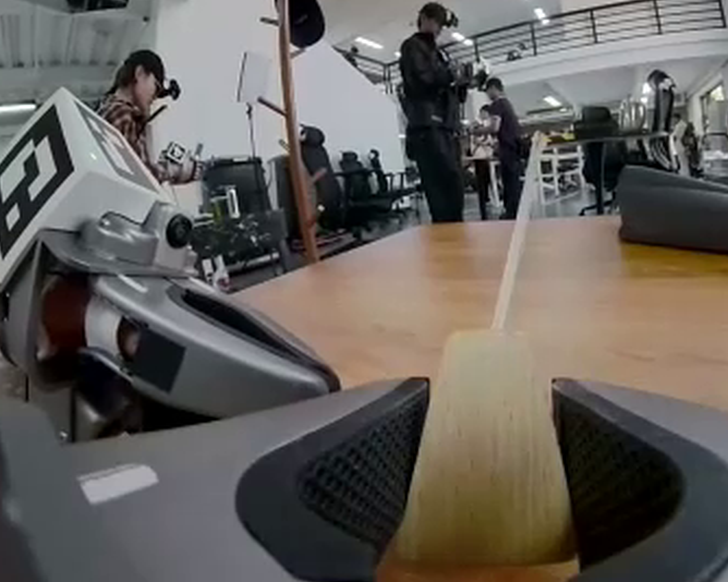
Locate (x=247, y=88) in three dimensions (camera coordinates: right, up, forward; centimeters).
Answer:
(-101.7, 150.3, 239.7)

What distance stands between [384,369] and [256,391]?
0.583ft

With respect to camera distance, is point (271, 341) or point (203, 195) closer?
point (271, 341)

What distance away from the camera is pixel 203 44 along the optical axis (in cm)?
259.6

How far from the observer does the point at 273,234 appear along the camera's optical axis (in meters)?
1.709

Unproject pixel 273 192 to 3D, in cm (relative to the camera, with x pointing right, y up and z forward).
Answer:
(-95.0, 95.2, 341.0)

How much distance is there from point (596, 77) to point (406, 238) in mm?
5852

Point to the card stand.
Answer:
[489, 454]

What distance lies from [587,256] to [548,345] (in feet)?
0.877

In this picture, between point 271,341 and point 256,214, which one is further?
point 256,214

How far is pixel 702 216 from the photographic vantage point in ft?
0.930

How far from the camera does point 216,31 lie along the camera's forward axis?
268.3 centimetres

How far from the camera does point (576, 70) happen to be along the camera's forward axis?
3.979 meters

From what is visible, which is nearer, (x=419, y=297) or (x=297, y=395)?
(x=297, y=395)

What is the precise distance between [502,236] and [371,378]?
19.98 inches

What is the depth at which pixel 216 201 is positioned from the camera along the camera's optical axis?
194.7cm

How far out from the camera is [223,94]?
289.9 cm

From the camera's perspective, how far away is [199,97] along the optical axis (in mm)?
2693
